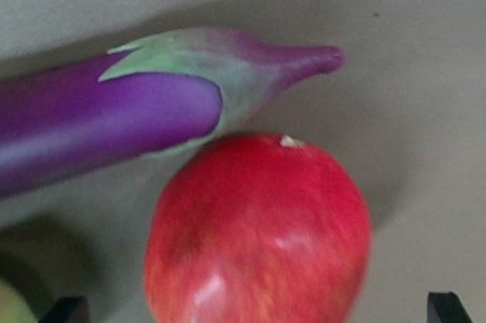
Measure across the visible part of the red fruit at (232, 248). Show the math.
Actual size ≈ 7.0 cm
Edge pixels: (152, 230), (362, 279)
Size in pixels = sqrt((362 - 152)^2 + (279 - 230)^2) = 216 px
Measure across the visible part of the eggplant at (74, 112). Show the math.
Actual size ≈ 3.3 cm
Edge pixels: (64, 66), (88, 171)
Size in pixels = sqrt((88 - 64)^2 + (171 - 66)^2) = 108 px
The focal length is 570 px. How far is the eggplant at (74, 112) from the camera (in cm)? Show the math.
Depth = focal length * actual size / size in pixels = 570 * 3.3 / 108 = 17.4 cm
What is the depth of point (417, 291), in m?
0.25
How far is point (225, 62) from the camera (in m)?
0.17
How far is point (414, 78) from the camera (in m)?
0.21
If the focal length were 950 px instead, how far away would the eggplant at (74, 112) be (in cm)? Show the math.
Depth = focal length * actual size / size in pixels = 950 * 3.3 / 108 = 29.0 cm
